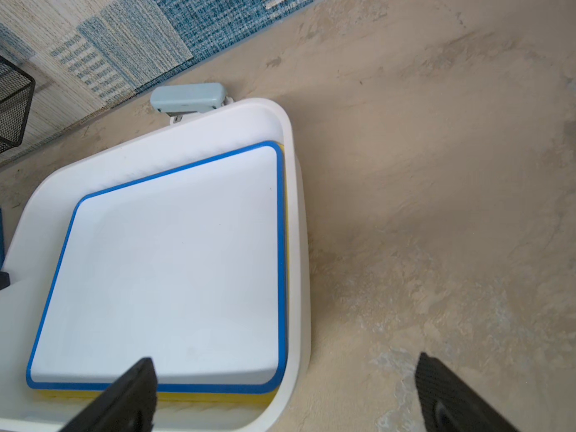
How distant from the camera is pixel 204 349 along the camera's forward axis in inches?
9.43

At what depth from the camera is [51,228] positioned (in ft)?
1.136

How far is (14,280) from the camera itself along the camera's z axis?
30.5 cm

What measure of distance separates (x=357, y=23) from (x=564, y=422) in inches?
15.36

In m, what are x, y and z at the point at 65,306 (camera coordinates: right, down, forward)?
(-0.248, 0.094, 0.311)

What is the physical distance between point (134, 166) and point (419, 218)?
31.2 cm

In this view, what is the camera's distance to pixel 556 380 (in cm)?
17.2

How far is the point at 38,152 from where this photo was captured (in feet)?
1.835

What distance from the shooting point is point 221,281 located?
257 mm

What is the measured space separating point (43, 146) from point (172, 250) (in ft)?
1.579

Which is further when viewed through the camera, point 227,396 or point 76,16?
point 76,16

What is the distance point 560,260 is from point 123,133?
55.1cm

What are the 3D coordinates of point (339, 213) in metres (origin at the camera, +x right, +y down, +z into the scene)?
(0.049, -0.002, 0.266)

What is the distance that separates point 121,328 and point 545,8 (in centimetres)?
49.5

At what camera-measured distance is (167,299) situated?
0.884 feet

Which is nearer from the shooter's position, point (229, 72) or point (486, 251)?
point (486, 251)

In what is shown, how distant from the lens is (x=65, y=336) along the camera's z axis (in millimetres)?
294

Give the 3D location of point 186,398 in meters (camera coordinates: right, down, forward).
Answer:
(-0.082, 0.139, 0.227)

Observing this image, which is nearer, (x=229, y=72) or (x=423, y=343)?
(x=423, y=343)

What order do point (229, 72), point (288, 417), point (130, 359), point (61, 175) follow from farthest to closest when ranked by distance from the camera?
point (229, 72) → point (61, 175) → point (130, 359) → point (288, 417)

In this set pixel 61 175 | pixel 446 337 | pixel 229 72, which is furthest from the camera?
pixel 229 72

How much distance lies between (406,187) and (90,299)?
0.342 meters

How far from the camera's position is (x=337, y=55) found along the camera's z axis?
0.341 m
